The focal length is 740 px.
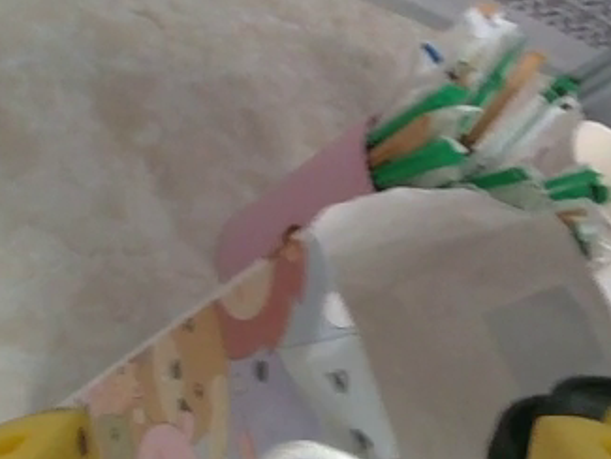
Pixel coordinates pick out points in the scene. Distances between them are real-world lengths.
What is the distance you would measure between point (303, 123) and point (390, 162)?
0.805ft

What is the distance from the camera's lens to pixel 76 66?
1.630 ft

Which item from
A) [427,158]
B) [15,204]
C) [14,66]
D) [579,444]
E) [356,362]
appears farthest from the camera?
[14,66]

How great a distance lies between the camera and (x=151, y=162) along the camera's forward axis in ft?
1.65

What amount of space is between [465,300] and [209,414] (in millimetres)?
112

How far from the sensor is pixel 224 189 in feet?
1.75

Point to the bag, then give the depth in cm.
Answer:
(472,305), 29.0 cm

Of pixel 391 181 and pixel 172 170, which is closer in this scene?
pixel 391 181

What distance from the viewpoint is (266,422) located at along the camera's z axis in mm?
213

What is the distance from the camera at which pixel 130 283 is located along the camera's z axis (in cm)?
45.9

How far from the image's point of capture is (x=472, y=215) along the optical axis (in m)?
0.26

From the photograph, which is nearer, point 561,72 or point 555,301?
point 555,301

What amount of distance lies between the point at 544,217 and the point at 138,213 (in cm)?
29.3

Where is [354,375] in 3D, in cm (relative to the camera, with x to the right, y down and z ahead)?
(1.2, 3.6, 18.7)

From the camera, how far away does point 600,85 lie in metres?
0.97

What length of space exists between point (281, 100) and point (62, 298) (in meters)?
0.26

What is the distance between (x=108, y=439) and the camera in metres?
0.29

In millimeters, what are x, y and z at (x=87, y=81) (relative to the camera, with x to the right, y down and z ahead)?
(-148, -101, 497)
